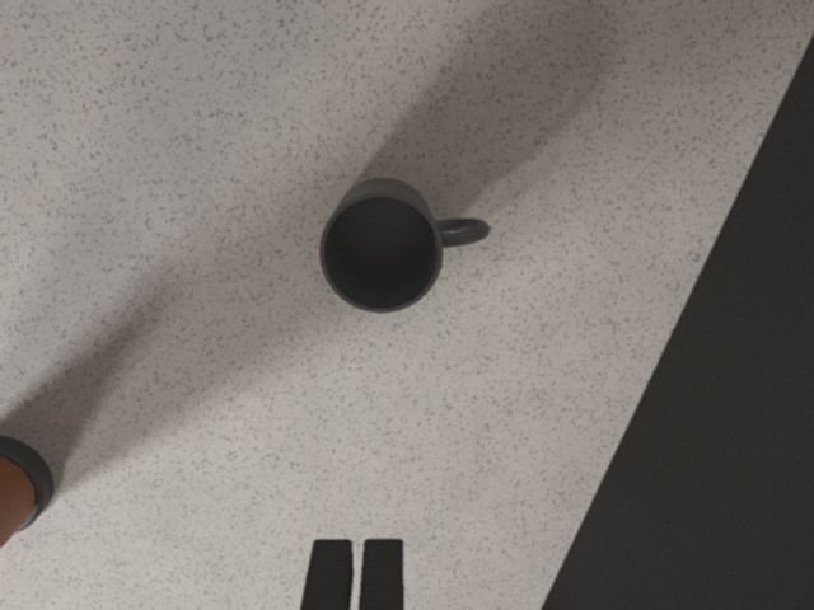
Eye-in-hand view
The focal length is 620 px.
Please check if the fingers are aligned to the spot at (468, 137) within 50 millimetres.
Answer: Nope.
How far away from the fingertips is the spot at (308, 4)?
Answer: 412 millimetres.
Does the spot at (407, 27) lie left or right of the jaws?
Answer: Right.
Is the mug less than 200 millimetres from the gripper's fingertips?
Answer: Nope.
What is the depth gap between the gripper fingertips and the spot at (407, 27), along the approach direction only?
Answer: 378 millimetres.
In the eye-in-hand camera, how far vertically is the spot at (407, 27) from the gripper's approach line?
Answer: Up by 141 millimetres.
